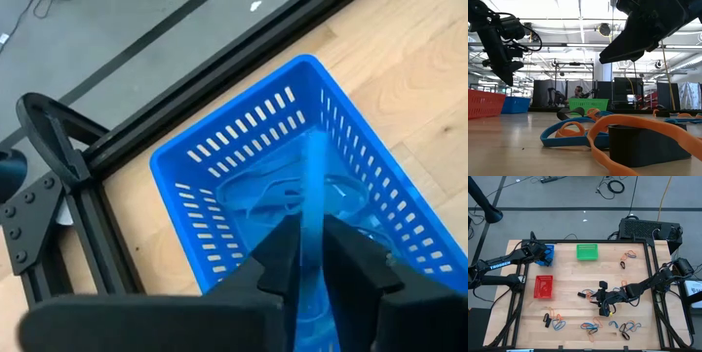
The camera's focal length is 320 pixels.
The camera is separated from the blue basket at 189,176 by 20 cm.
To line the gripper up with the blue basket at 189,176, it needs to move 7 cm left.
